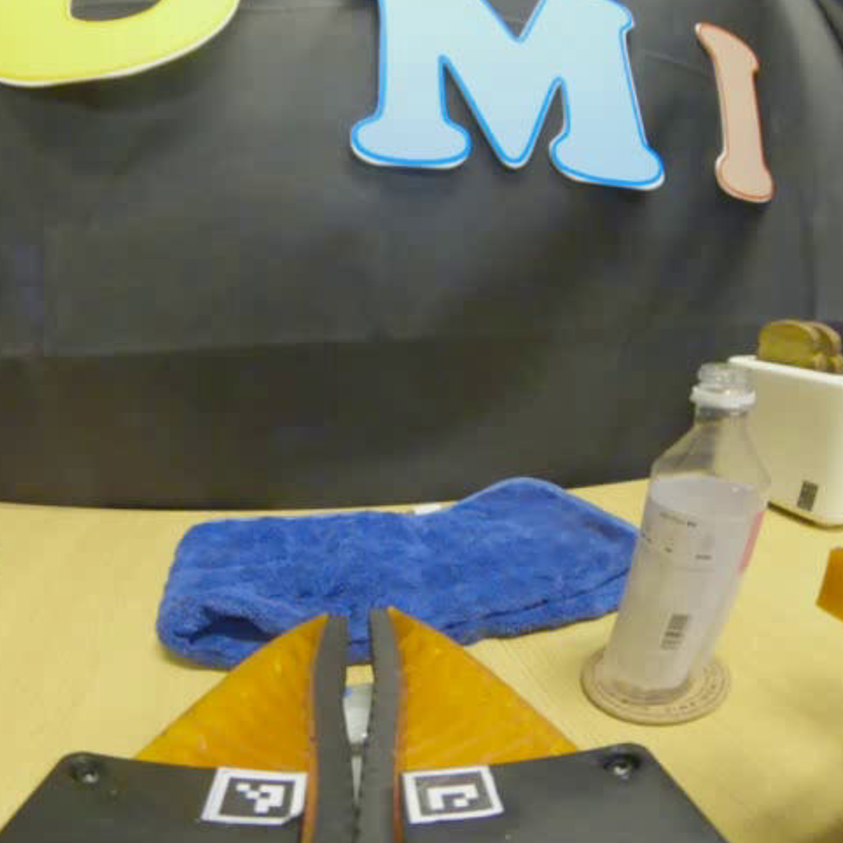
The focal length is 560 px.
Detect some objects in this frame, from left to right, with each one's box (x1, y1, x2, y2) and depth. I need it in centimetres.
blue towel: [157, 477, 637, 666]; 38.7 cm
round coaster: [581, 651, 731, 726]; 23.2 cm
clear plastic bottle: [596, 364, 770, 703]; 20.8 cm

